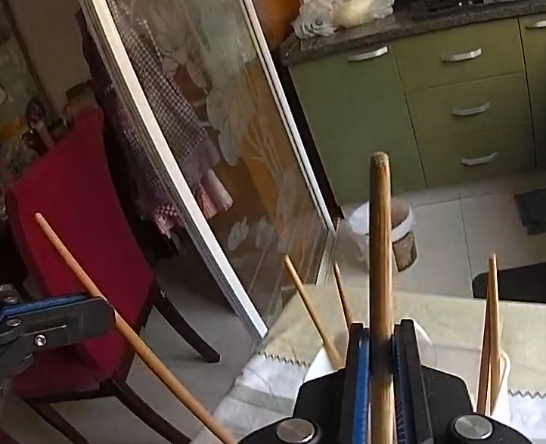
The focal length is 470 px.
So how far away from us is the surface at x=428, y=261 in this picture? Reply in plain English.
The surface at x=428, y=261 appears at a camera distance of 1.655 meters.
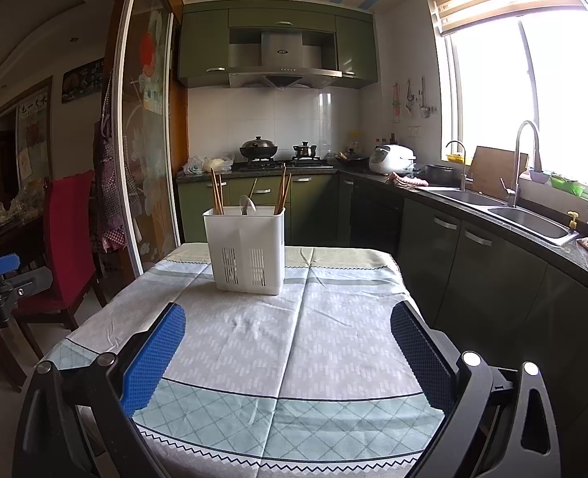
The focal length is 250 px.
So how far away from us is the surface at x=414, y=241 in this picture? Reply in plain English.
The surface at x=414, y=241 appears at a camera distance of 1.111 meters.
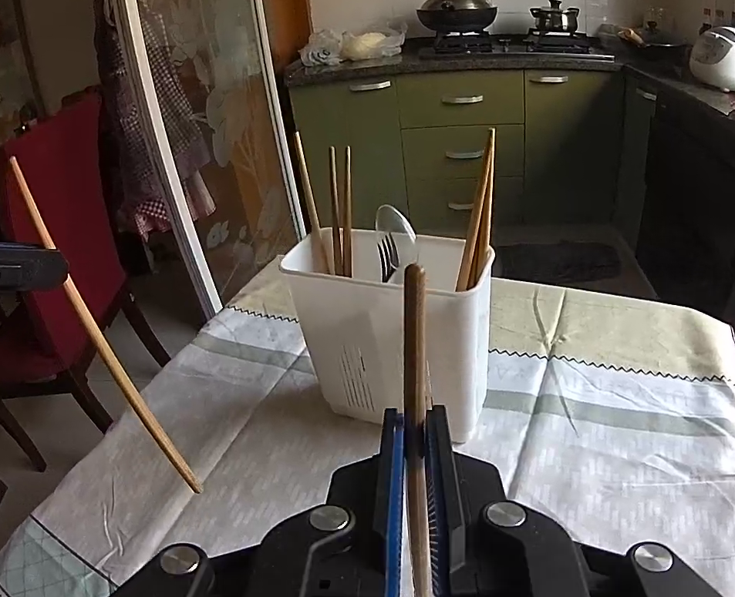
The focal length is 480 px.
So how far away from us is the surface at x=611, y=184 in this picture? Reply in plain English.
The surface at x=611, y=184 appears at a camera distance of 1.712 meters.
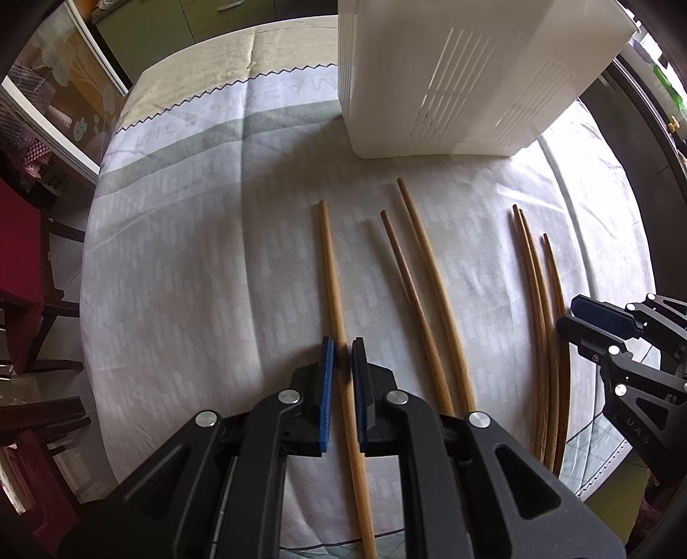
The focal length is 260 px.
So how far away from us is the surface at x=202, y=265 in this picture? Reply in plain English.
The surface at x=202, y=265 appears at a camera distance of 0.133 meters.
